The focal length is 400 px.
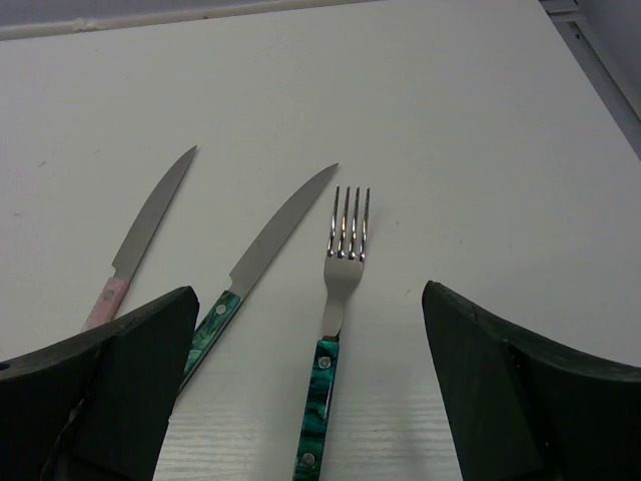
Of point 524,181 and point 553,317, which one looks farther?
point 524,181

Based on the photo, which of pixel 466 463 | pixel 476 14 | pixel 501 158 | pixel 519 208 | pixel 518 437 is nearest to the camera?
pixel 518 437

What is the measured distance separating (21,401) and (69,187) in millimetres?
285

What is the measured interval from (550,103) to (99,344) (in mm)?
355

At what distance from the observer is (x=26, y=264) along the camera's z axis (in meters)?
0.264

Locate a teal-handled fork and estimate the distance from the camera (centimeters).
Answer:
[341,271], 24.6 centimeters

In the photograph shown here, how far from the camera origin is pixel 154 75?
1.208ft

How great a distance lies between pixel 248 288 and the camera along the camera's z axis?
0.797 ft

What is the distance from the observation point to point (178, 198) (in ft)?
0.940

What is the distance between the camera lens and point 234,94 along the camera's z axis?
34.5 centimetres

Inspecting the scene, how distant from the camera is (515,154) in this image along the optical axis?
0.290 metres

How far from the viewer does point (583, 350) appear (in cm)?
21.2

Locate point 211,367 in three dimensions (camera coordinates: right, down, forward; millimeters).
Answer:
(-62, 69, 220)

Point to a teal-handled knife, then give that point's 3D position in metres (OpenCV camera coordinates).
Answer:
[260,252], at (-0.040, 0.006, 0.256)

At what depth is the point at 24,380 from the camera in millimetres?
67

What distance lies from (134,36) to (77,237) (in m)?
0.252

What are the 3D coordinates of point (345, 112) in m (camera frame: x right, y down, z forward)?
(0.018, -0.107, 0.325)

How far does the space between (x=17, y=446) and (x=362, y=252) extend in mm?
205

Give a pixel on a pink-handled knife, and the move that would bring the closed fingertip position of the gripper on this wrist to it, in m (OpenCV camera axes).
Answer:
(140,230), offset (-0.120, -0.028, 0.122)

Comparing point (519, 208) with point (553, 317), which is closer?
point (553, 317)
